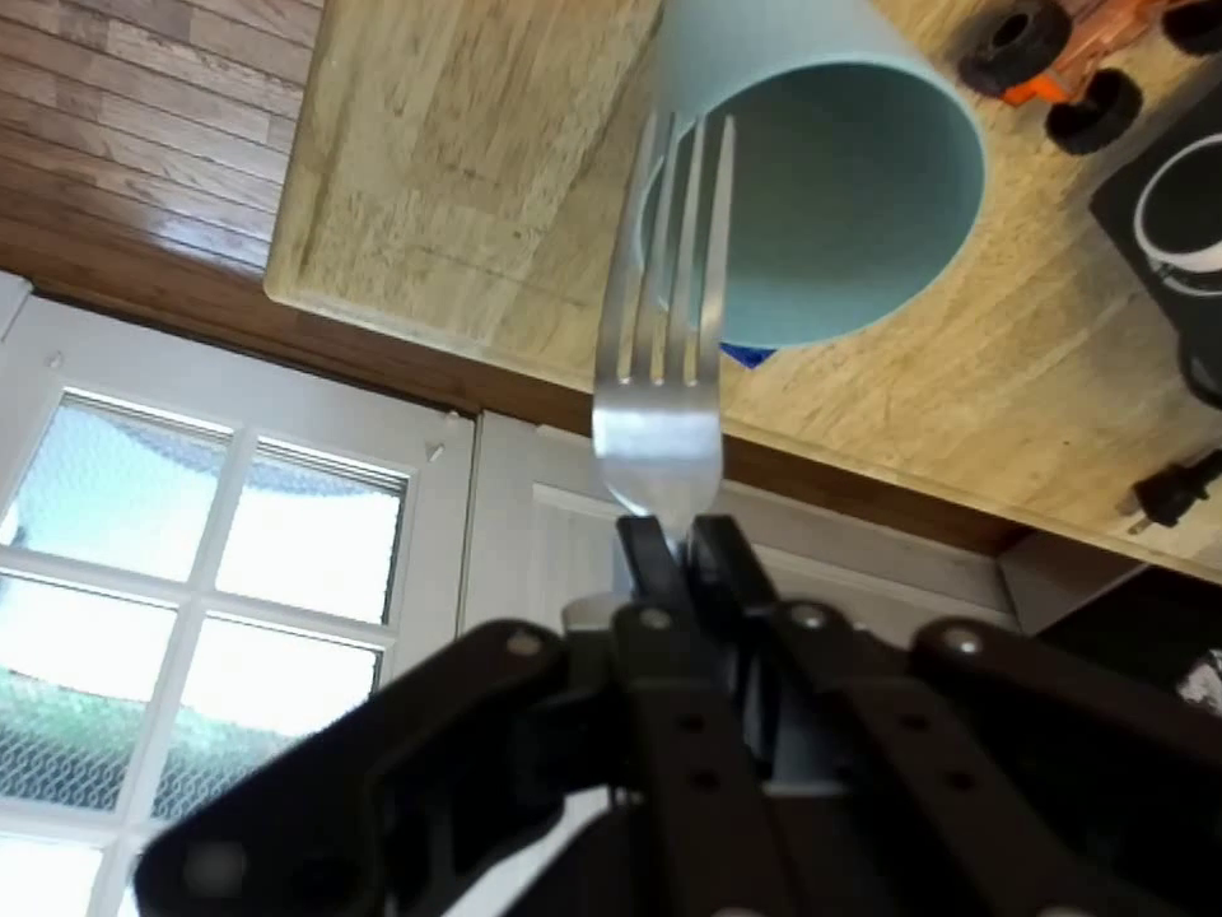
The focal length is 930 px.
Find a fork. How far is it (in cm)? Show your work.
Position in the image: (656, 403)
Opposite edges: (598, 329), (721, 333)
Span in pixels = sqrt((721 - 598)^2 + (333 - 329)^2) = 123 px
Real span: about 2.6 cm
Depth = focal length * real span / span in pixels = 930 * 2.6 / 123 = 19.7 cm
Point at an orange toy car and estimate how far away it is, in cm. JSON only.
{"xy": [1035, 61], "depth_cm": 29.3}
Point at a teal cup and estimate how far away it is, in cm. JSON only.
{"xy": [859, 161], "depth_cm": 28.6}
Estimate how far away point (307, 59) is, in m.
1.320
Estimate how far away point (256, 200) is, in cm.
151.6
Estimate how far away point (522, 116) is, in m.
0.368
